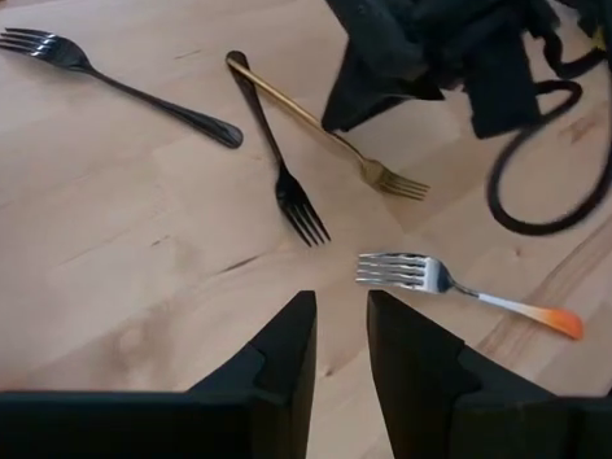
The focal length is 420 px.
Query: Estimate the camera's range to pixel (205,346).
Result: 0.246m
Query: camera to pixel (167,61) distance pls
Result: 0.315m
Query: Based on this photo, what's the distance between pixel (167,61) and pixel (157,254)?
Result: 0.154m
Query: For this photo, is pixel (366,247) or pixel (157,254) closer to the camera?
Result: pixel (157,254)
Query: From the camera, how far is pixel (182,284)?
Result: 0.256m
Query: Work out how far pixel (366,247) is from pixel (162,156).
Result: 0.157m
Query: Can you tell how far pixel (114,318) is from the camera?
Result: 0.236m
